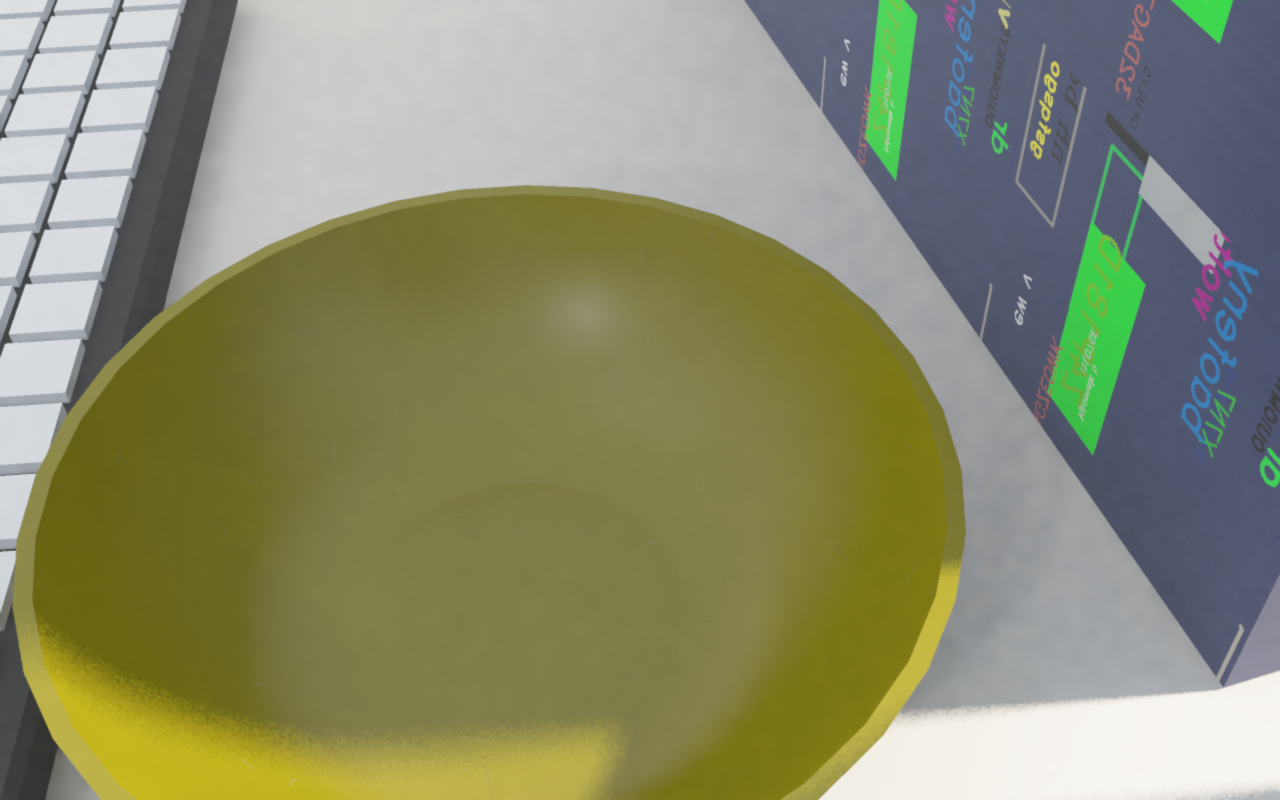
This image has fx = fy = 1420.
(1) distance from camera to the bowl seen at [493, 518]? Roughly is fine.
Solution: roughly 282 mm
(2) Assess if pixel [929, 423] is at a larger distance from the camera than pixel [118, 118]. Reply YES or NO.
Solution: NO
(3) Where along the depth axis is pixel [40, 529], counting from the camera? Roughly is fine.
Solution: roughly 232 mm
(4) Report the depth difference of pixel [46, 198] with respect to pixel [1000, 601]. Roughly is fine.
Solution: roughly 69 mm
